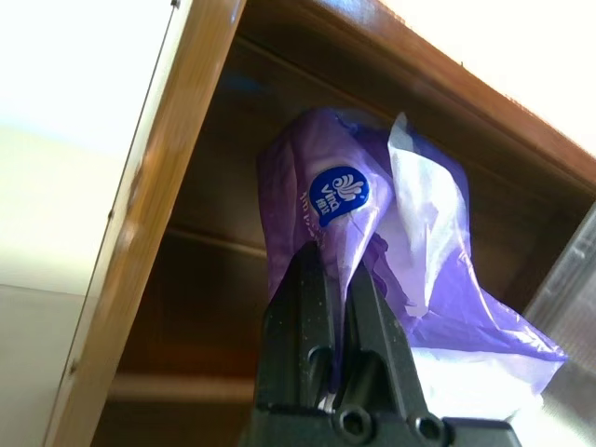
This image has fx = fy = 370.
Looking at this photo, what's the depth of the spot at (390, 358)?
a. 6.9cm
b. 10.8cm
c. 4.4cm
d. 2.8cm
a
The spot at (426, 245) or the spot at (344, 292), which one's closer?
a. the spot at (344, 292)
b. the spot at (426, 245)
a
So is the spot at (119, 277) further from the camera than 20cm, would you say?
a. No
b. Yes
a
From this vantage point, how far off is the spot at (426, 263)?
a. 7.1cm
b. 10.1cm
b
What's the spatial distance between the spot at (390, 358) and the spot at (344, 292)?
1.6cm
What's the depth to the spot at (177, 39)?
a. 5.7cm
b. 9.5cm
b
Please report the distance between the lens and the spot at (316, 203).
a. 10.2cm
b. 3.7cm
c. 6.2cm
a
